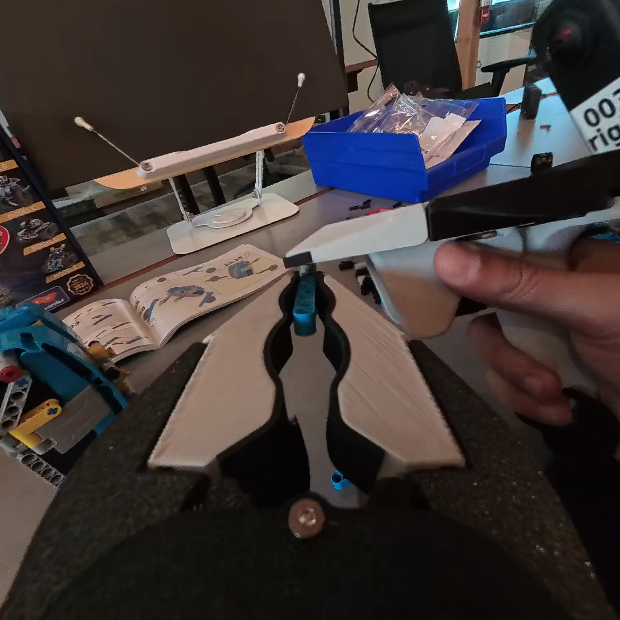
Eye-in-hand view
distance from camera to the dark printed cardboard kit box near (x=5, y=216)?
Options: 36.8 centimetres | 129.0 centimetres | 19.7 centimetres | 68.9 centimetres
=> 36.8 centimetres
How far back from the lens is the blue brick-built model near (x=30, y=378)?
Options: 16.6 centimetres | 28.9 centimetres | 87.7 centimetres | 50.3 centimetres
=> 16.6 centimetres
Do you think pixel (x=177, y=513) or pixel (x=283, y=468) is closer to the camera?
Options: pixel (x=283, y=468) | pixel (x=177, y=513)
=> pixel (x=177, y=513)
